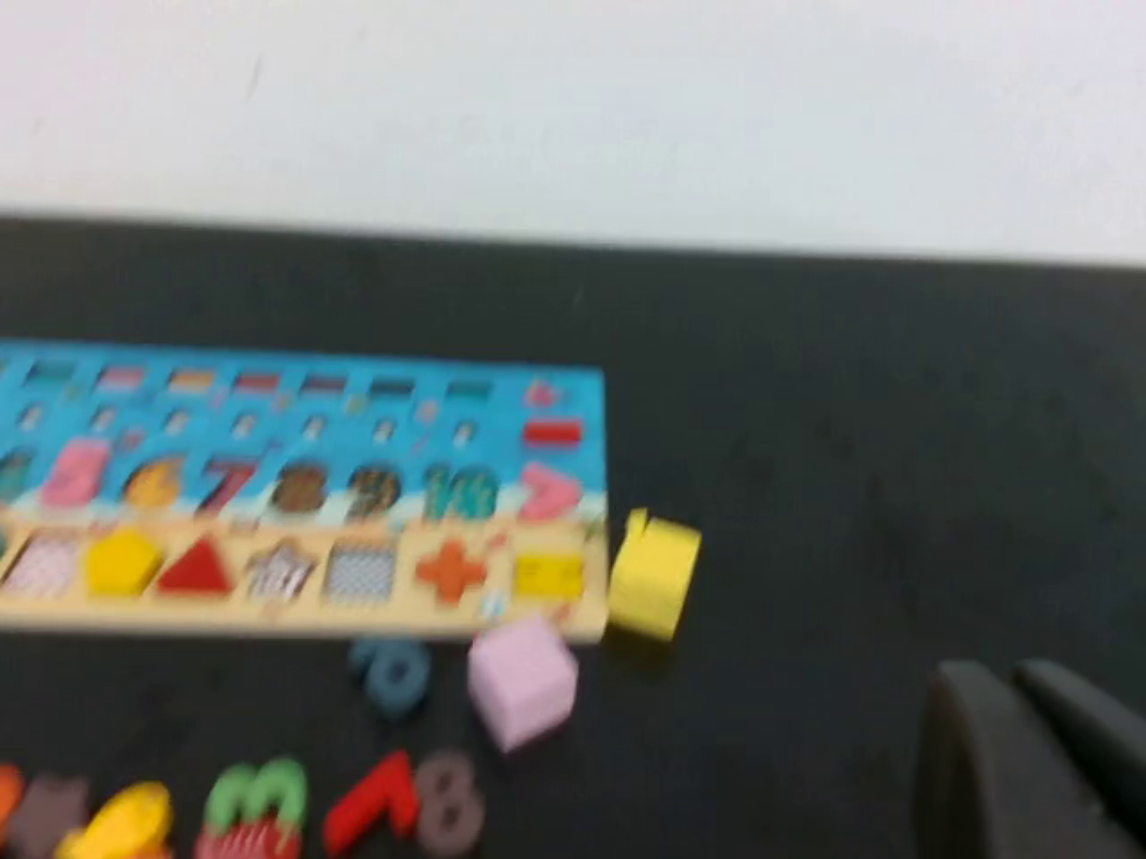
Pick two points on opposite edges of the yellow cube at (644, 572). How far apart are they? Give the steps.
Real span ≈ 3.5 cm
Opposite edges: (614, 563), (688, 585)
Apparent span = √((688 − 614)² + (585 − 563)²) = 77 px
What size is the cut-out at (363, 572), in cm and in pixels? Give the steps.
Real span ≈ 3.2 cm
Opposite edges: (327, 568), (393, 576)
Apparent span = √((393 − 327)² + (576 − 568)²) = 66 px
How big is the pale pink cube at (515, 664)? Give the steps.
Real span ≈ 4.7 cm
Opposite edges: (496, 628), (549, 728)
Apparent span = √((549 − 496)² + (728 − 628)²) = 113 px
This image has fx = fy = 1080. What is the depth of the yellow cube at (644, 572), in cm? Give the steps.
Depth = focal length × real span / apparent span = 1080 × 3.5 / 77 = 49.1 cm
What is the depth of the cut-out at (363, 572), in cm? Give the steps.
Depth = focal length × real span / apparent span = 1080 × 3.2 / 66 = 52.4 cm
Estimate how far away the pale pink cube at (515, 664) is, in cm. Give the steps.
Depth = focal length × real span / apparent span = 1080 × 4.7 / 113 = 44.9 cm
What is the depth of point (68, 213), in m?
0.715
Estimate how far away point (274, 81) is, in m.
0.701
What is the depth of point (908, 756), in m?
0.467
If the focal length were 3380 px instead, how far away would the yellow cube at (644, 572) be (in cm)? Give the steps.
Depth = focal length × real span / apparent span = 3380 × 3.5 / 77 = 153.6 cm
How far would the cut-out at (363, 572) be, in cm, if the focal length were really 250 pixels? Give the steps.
Depth = focal length × real span / apparent span = 250 × 3.2 / 66 = 12.1 cm
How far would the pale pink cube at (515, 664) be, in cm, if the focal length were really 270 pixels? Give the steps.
Depth = focal length × real span / apparent span = 270 × 4.7 / 113 = 11.2 cm
